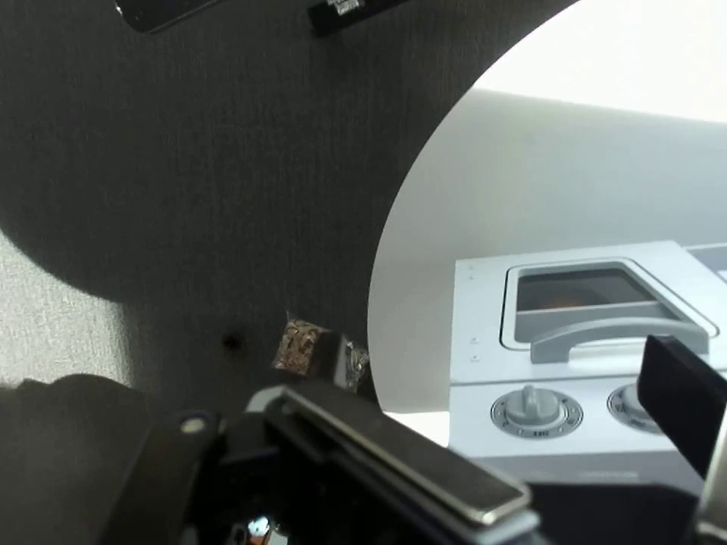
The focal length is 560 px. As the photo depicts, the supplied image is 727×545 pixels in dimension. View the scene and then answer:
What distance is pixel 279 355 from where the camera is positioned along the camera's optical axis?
1734mm

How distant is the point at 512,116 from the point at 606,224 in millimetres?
184

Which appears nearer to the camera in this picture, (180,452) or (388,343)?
(180,452)

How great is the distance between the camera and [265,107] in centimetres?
149.6

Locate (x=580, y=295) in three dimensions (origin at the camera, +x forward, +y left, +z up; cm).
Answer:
(58.3, -23.2, -2.5)

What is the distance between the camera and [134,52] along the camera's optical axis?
59.69 inches

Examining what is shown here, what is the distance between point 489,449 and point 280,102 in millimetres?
1304

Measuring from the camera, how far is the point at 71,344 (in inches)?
74.55

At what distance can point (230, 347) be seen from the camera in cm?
178.0

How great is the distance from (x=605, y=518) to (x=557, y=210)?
26.24 inches

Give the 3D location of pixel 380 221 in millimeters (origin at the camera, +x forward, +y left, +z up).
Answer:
(1540, -48, 142)

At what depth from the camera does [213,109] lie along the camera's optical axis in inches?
60.07

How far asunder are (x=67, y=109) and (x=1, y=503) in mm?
1622

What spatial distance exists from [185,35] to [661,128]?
4.071 ft

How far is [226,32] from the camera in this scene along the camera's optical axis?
4.762 feet

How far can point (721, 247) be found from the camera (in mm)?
627

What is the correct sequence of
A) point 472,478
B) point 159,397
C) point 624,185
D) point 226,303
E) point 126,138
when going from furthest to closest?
point 159,397 > point 226,303 > point 126,138 > point 624,185 > point 472,478

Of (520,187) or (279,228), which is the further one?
(279,228)

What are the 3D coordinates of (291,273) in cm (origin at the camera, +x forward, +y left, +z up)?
(164.8, 21.1, -0.4)

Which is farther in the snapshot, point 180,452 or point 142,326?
point 142,326

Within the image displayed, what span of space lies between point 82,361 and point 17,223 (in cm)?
48.7

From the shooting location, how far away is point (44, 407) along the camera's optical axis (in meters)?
2.02

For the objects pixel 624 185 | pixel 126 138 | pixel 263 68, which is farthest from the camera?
pixel 126 138
